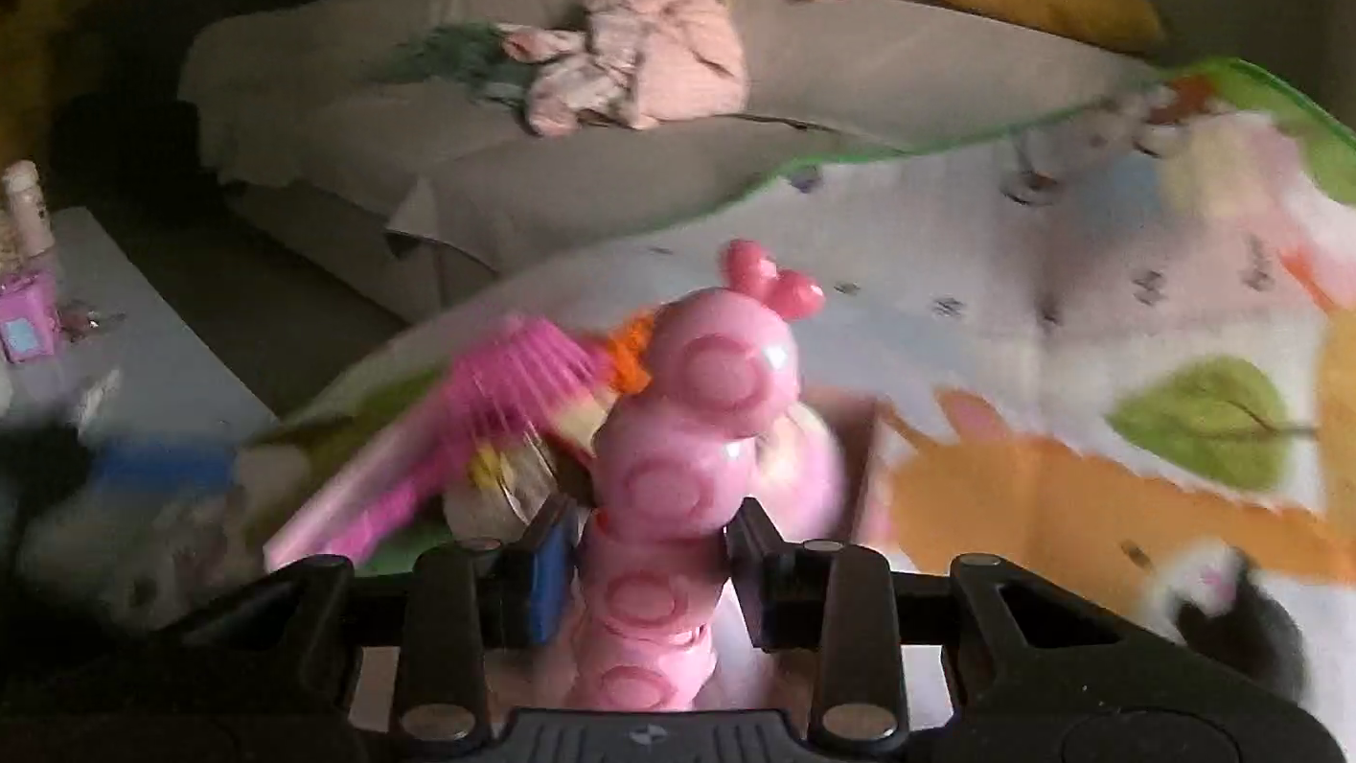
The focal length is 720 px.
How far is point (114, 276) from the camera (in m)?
0.819
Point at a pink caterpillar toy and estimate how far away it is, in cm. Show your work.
Position in the image: (678, 446)
Edge pixels: (595, 452), (742, 498)
Size in pixels = √((742 - 595)² + (498 - 452)²) = 154 px
Physical size ≈ 2.6 cm
Depth = focal length · physical size / size in pixels = 720 · 2.6 / 154 = 12.2 cm
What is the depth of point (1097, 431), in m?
0.423
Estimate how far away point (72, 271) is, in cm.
83.8
